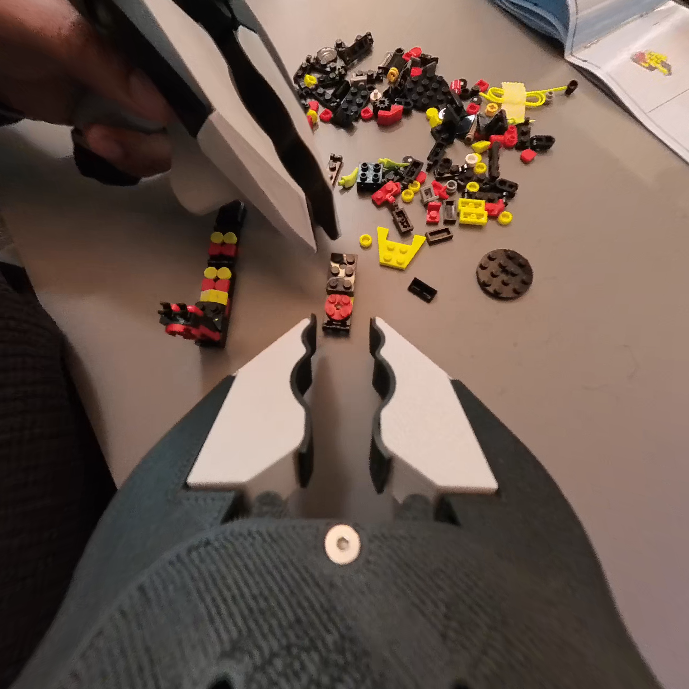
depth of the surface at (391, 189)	18.8 centimetres
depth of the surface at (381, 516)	14.7 centimetres
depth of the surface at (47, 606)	12.5 centimetres
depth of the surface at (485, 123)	19.8 centimetres
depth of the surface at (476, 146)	19.6 centimetres
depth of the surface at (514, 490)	6.2 centimetres
